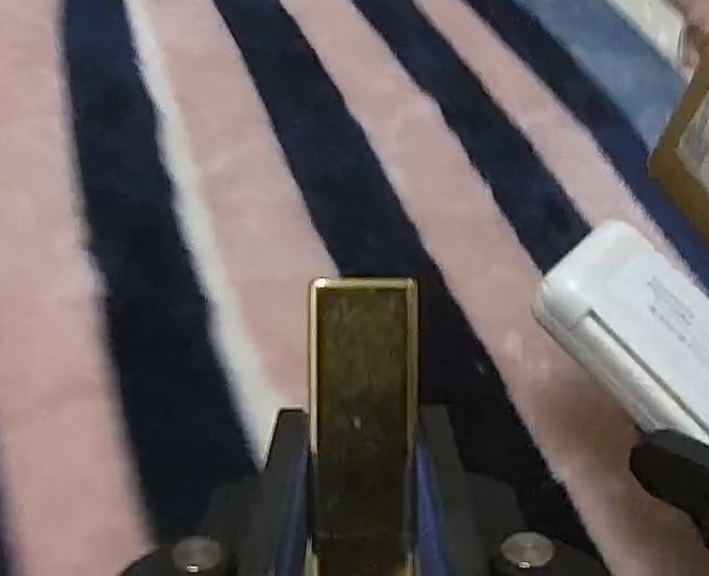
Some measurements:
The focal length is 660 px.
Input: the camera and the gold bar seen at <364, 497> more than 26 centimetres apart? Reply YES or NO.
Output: NO
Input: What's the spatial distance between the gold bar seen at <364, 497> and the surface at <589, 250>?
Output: Just about 7.2 centimetres.
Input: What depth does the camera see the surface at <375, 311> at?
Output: About 11.9 centimetres from the camera.
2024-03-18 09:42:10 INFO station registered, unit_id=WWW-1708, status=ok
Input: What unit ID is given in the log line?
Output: The unit ID is WWW-1708.
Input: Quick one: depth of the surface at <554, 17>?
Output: Around 31.4 centimetres.
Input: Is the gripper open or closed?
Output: The gripper is closed around an object.
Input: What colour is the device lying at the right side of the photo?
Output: It is white.
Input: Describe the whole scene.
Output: A soft fabric with pink, navy and white stripes fills most of the view. A shiny rectangular object with a gold edge is at the bottom centre between dark gripper fingers, and a white device with rounded corners lies to the right. Part of a brownish-yellow object shows at the right edge.
